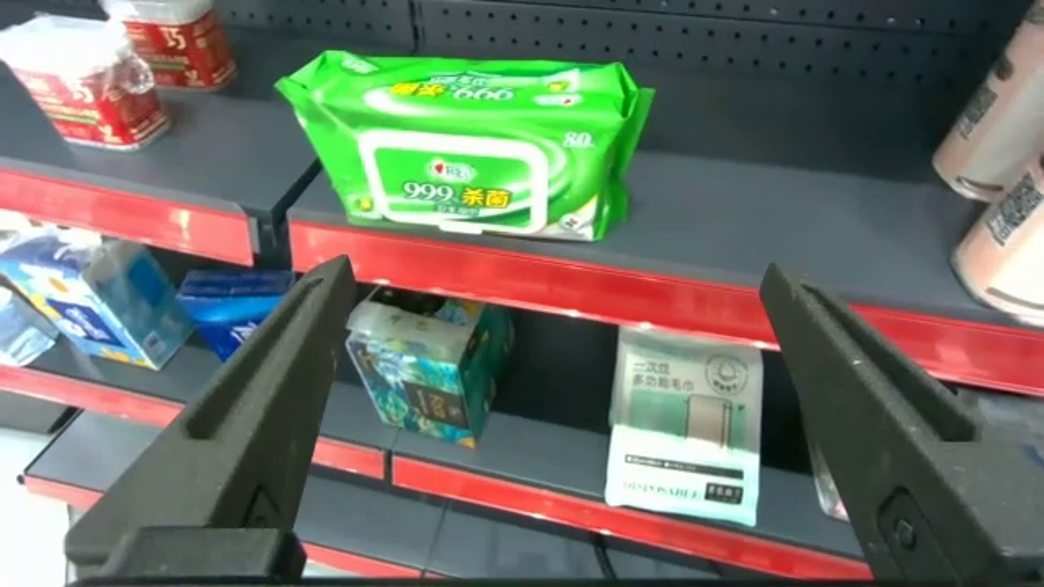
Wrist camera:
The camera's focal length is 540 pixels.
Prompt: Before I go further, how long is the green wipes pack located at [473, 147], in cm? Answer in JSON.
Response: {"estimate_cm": 20}

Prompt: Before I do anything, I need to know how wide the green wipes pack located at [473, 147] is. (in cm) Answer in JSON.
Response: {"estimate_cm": 10}

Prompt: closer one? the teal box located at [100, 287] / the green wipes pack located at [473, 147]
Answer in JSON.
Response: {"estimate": "green wipes pack"}

